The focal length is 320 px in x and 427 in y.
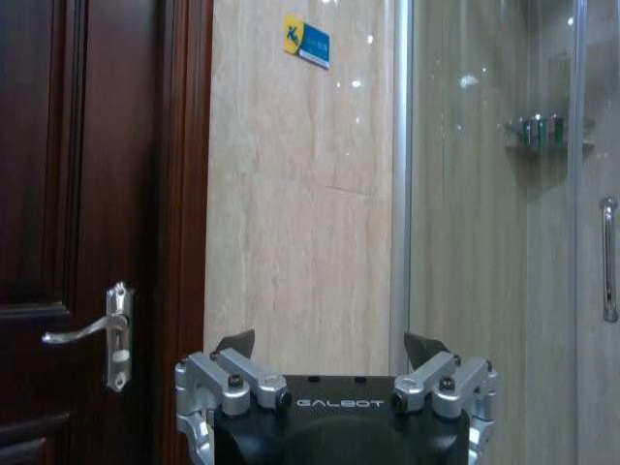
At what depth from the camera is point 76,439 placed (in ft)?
1.740

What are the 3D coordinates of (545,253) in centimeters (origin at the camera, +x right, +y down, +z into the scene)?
(43.0, 3.0, 58.6)

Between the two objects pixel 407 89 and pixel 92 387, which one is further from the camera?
pixel 407 89

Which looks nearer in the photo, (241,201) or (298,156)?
(241,201)

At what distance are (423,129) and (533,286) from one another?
38.4 centimetres

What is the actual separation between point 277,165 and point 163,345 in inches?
12.93

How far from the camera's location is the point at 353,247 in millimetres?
759

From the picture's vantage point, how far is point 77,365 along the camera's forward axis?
1.750 ft

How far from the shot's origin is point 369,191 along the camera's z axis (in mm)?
796

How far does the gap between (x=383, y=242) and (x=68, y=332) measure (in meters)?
0.666

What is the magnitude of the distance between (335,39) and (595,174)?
0.546 meters

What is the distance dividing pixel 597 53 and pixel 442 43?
1.105ft

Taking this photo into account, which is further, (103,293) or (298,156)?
(298,156)

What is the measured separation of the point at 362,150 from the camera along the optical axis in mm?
788

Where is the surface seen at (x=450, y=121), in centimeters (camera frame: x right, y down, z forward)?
(34.2, -20.9, 79.5)

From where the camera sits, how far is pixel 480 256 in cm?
82.6

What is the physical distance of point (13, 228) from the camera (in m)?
0.498

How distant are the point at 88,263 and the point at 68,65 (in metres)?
0.257

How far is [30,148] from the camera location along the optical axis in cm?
51.2

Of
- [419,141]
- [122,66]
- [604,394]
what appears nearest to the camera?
[604,394]

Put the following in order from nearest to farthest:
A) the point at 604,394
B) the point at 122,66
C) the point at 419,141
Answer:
the point at 604,394 → the point at 122,66 → the point at 419,141

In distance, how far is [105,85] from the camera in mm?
569

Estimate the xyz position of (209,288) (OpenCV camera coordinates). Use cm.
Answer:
(-19.0, 7.6, 57.1)
